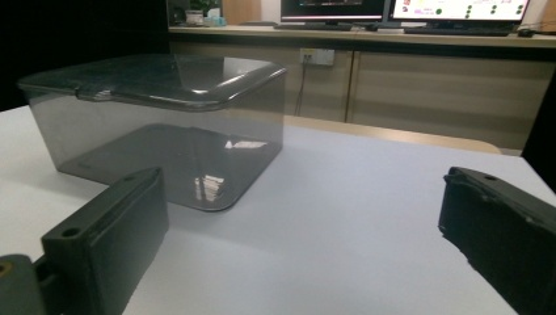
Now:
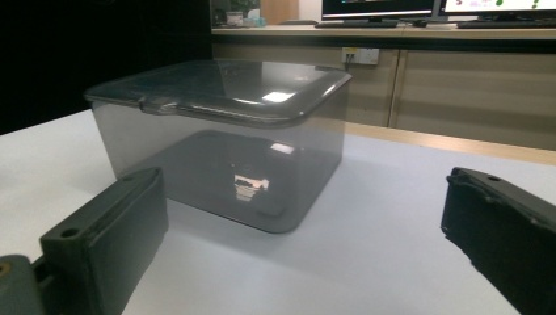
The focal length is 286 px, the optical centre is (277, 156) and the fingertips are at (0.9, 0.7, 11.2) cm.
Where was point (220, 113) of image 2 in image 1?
[153, 99]
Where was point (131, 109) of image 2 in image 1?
[68, 98]
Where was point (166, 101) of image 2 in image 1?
[102, 89]
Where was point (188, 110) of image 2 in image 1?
[123, 97]
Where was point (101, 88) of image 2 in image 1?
[36, 77]
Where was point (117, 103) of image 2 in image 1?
[52, 91]
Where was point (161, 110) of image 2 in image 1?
[97, 97]
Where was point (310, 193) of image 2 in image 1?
[246, 175]
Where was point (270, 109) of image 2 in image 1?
[201, 94]
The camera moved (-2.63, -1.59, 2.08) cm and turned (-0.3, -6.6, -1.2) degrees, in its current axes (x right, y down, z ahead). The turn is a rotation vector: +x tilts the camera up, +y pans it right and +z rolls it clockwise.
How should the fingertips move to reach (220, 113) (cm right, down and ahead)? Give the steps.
Same point in image 1: (153, 99)
Lens distortion: small
With the camera's turn undone = (153, 99) rotated by (0.3, 6.6, 1.2) degrees = (191, 98)
Disparity in x = 191 - 220 = -29 px
Pixels from centre = 191 - 277 = -86 px
Depth = (focal length * move right - pixels from centre * move ahead) / disparity = (286 * (-2.63) - (-86) * 2.08) / (-29) = (-752.18 - (-178.88)) / (-29) = -573.3 / (-29) = 19.8 cm
Right of the camera = (x - centre x) * depth / focal length = (220 - 277) * 19.8 / 286 = -3.9 cm
Down from the camera = (y - centre y) * depth / focal length = (113 - 156) * 19.8 / 286 = -3.0 cm
Offset = (right, down, depth) - fingertips = (-3.9, -3.0, 19.8) - (0.9, 0.7, 11.2) = (-4.8, -3.7, 8.6) cm
Between the fingers? no
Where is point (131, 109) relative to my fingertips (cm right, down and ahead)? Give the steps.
Same point in image 1: (68, 98)
Lens distortion: small, but the shift is too small to rely on once the turn is undone
Estimated depth ~ 24.8 cm
Right of the camera = (x - centre x) * depth / focal length = (131 - 277) * 24.8 / 286 = -12.7 cm
Down from the camera = (y - centre y) * depth / focal length = (109 - 156) * 24.8 / 286 = -4.1 cm
Offset = (right, down, depth) - fingertips = (-12.7, -4.1, 24.8) - (0.9, 0.7, 11.2) = (-13.6, -4.8, 13.6) cm
Between the fingers? no
